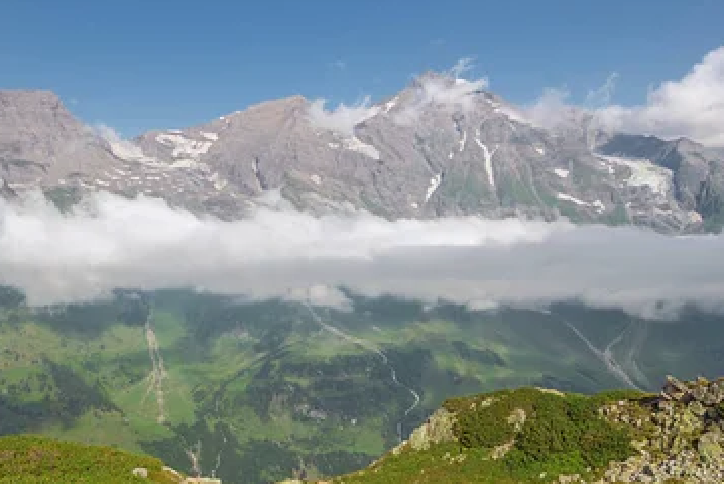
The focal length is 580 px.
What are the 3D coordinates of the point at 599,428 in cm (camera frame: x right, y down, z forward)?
(1976, 1605, 5187)

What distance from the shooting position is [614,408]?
54.3 m

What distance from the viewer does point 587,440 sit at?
5073cm

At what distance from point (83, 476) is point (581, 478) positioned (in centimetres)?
3779

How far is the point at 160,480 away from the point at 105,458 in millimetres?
2811

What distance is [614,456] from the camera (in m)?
48.2

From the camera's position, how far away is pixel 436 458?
178 feet

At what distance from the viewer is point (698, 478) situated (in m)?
43.3

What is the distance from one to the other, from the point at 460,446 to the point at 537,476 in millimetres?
8407

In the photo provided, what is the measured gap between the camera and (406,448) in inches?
2304

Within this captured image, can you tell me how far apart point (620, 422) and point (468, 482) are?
14047mm

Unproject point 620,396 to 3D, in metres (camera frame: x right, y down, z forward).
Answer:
(23.20, 14.40, 56.41)

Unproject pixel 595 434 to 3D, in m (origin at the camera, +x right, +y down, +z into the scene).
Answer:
(19.17, 16.35, 51.16)

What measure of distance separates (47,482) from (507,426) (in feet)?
141

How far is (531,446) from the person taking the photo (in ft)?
168

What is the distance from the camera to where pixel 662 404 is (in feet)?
175

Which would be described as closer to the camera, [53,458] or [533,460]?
[53,458]

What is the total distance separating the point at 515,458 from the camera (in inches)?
2007

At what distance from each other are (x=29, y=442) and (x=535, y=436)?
40532mm

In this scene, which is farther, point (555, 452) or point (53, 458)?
point (555, 452)

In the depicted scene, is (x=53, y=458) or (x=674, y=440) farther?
(x=674, y=440)
